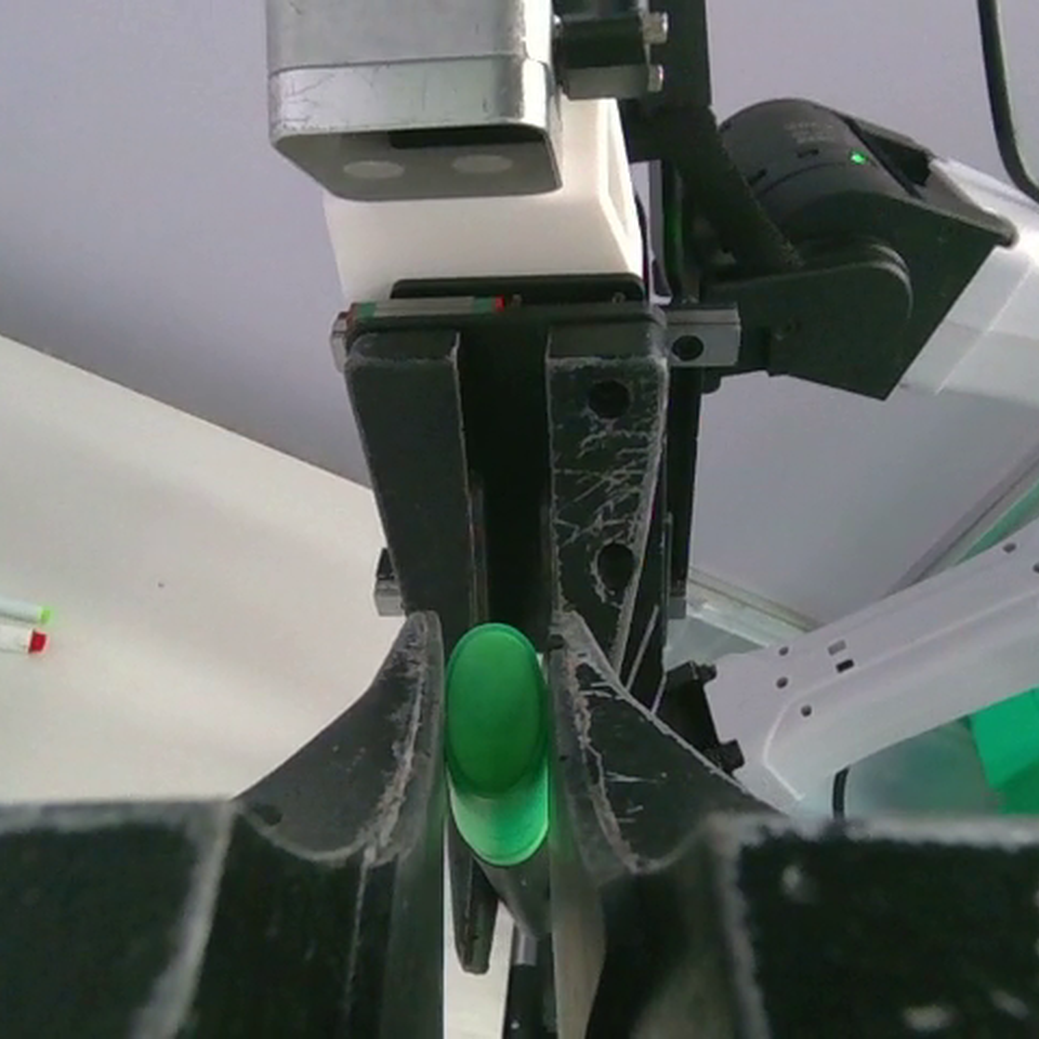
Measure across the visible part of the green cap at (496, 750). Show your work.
True span ≈ 3.5 cm
Edges: (494, 624), (499, 864)
Span in pixels = sqrt((499 - 494)^2 + (864 - 624)^2) = 240 px
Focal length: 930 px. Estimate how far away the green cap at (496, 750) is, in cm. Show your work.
Distance from the camera = focal length * true span / span in pixels = 930 * 3.5 / 240 = 13.6 cm
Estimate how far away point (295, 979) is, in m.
0.047
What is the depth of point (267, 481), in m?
0.633
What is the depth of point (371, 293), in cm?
18.6
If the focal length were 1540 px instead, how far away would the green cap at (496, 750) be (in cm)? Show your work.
Distance from the camera = focal length * true span / span in pixels = 1540 * 3.5 / 240 = 22.5 cm
